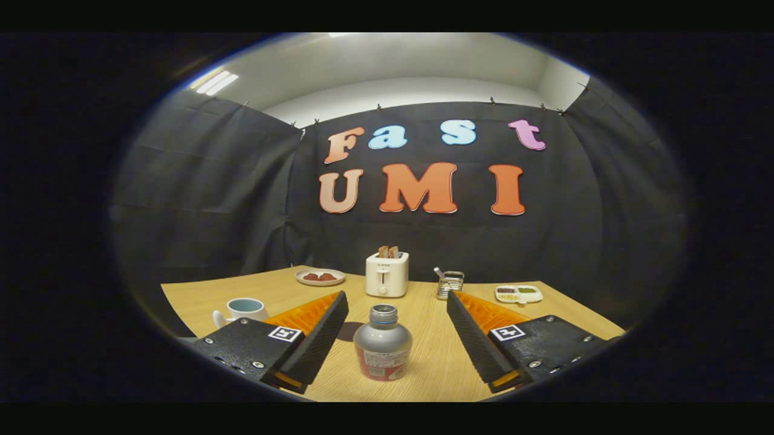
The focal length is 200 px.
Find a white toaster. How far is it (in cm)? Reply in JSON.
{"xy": [387, 273], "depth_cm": 59.6}
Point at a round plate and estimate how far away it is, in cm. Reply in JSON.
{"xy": [320, 277], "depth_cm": 81.4}
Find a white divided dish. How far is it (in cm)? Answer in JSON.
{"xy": [519, 294], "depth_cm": 53.0}
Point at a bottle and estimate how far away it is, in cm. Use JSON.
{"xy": [383, 342], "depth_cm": 17.8}
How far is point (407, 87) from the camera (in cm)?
121.7
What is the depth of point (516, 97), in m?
0.951
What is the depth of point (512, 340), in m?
0.062
